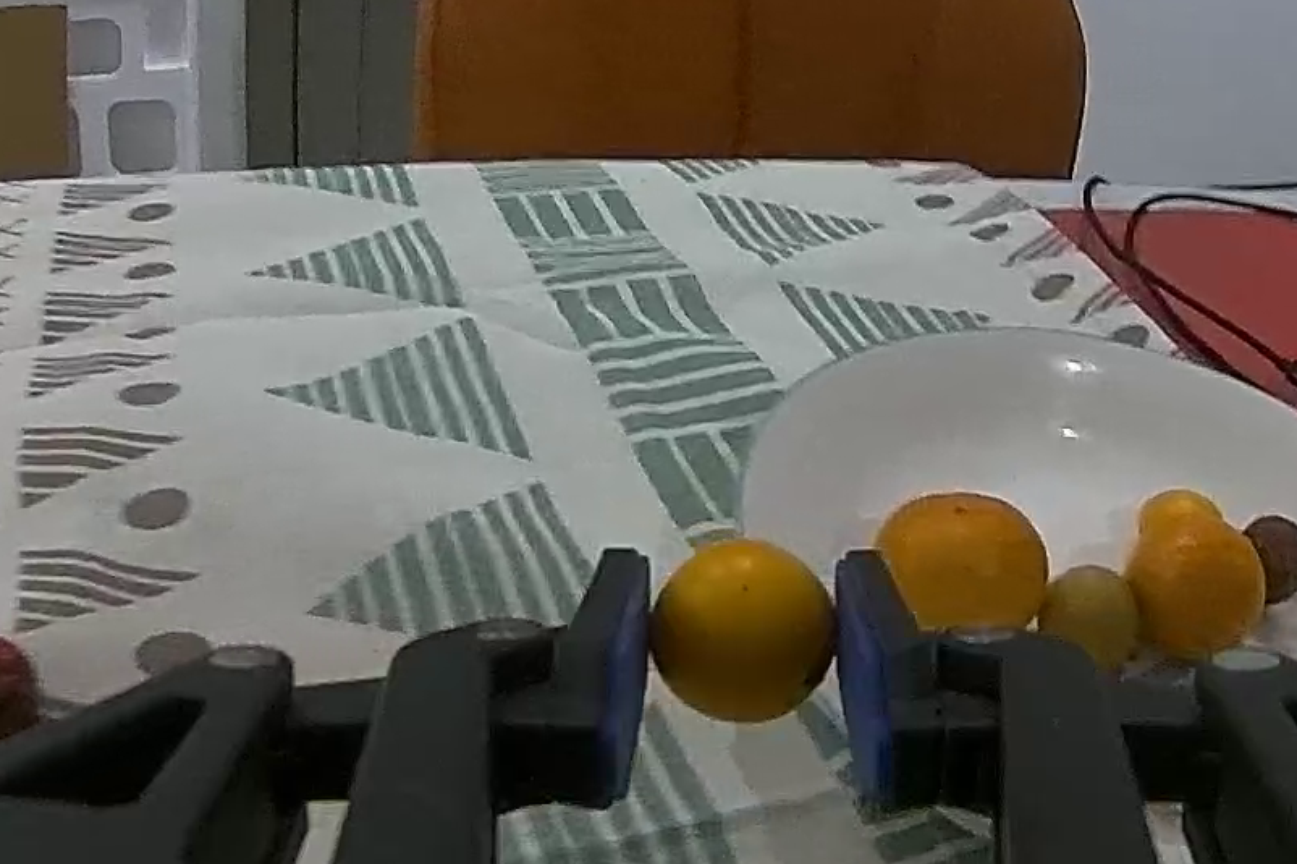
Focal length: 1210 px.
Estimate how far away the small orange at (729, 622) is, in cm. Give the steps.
Actual size ≈ 2.0 cm
Endpoints: (669, 582), (818, 682)
Size in pixels = √((818 - 669)² + (682 - 582)²) = 179 px
Distance = focal length × actual size / size in pixels = 1210 × 2.0 / 179 = 13.5 cm
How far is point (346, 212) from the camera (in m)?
0.449
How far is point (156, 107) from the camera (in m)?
1.518
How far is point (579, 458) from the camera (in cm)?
33.9
